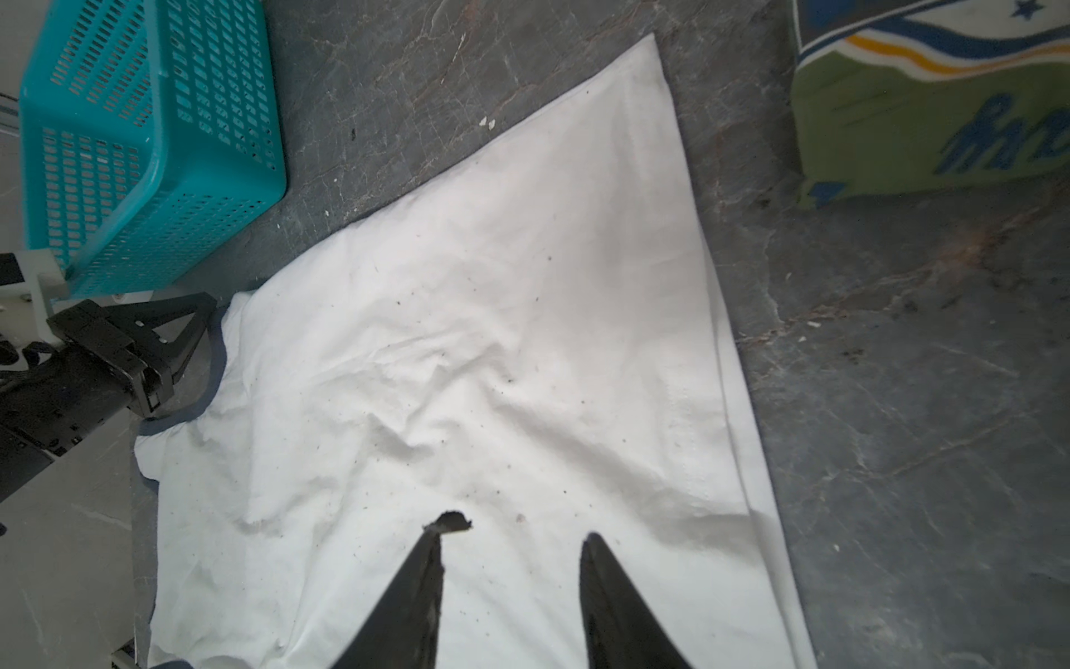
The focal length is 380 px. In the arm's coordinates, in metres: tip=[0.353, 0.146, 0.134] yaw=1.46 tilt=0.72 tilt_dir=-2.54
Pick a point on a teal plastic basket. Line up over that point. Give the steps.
Teal plastic basket: at (154, 168)
Going straight down, the gripper lands at: (621, 446)
Error right in the picture ≈ -0.269 m
Error up in the picture ≈ 0.160 m
Picture right, in the arm's axes = (cos(yaw), sin(yaw)) = (cos(1.46), sin(1.46)) = (0.111, 0.994)
Picture up, in the arm's axes = (-sin(yaw), cos(yaw)) = (-0.994, 0.111)
Move = error right × picture right + error up × picture up = -0.269 × (0.111, 0.994) + 0.160 × (-0.994, 0.111) = (-0.189, -0.250) m
Target = tip + move = (0.353, 0.146) + (-0.189, -0.250) = (0.164, -0.104) m
Distance to move = √((-0.189)² + (-0.250)²) = 0.313 m
Lined up before the move (within 0.02 m)? 0.313 ≥ 0.02, so no
